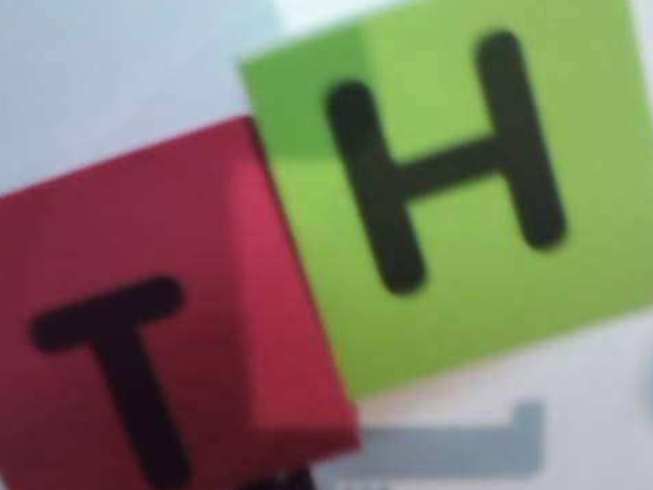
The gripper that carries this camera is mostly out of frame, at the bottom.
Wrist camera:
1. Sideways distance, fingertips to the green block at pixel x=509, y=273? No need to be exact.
The left/right gap between the gripper fingers and the green block at pixel x=509, y=273 measures 3 centimeters to the right.
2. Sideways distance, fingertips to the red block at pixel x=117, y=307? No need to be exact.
The left/right gap between the gripper fingers and the red block at pixel x=117, y=307 measures 2 centimeters to the left.
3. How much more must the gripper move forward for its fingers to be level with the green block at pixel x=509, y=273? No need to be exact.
Looking down the gripper's axis, the fingertips are behind the green block at pixel x=509, y=273 by 1 centimeter.
